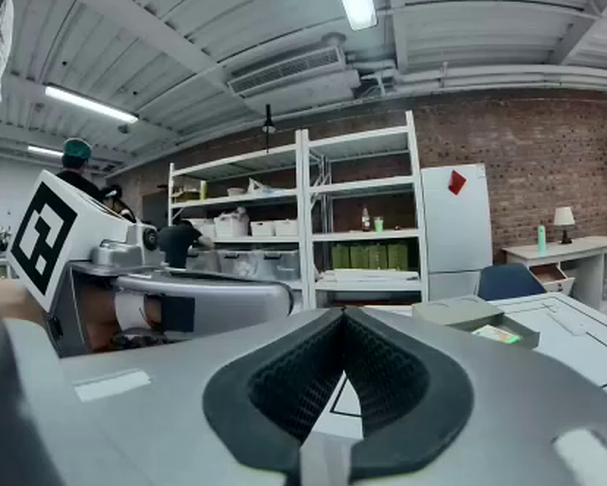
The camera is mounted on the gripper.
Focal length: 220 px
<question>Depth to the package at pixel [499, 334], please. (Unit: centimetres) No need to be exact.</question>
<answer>The camera is 45 cm from the package at pixel [499, 334].</answer>
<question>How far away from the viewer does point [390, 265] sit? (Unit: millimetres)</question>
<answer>1915 mm.</answer>
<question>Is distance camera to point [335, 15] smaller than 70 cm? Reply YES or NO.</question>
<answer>NO.</answer>
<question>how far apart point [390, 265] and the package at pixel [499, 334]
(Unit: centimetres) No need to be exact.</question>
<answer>Looks like 149 cm.</answer>
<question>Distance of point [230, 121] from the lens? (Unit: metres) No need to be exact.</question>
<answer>Depth: 2.99 m.</answer>
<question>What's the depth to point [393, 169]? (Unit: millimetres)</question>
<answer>That's 2177 mm.</answer>
